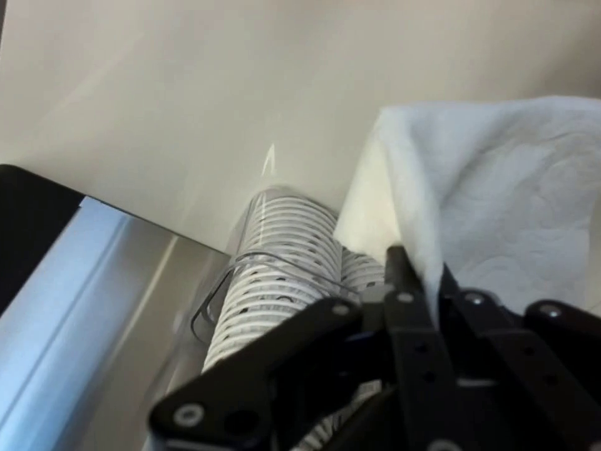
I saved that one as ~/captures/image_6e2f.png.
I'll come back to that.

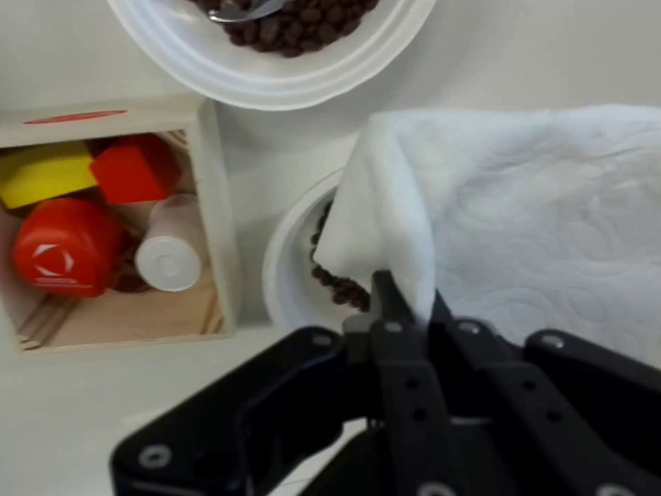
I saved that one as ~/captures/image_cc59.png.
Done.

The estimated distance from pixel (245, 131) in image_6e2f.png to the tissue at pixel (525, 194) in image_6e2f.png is 25.6 cm.
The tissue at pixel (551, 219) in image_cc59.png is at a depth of 17.7 cm.
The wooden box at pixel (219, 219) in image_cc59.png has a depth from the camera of 28.9 cm.
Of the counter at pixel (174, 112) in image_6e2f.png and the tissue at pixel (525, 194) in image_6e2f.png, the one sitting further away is the counter.
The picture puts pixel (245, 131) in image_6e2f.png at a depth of 37.5 cm.
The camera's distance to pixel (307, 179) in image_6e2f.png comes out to 39.9 cm.
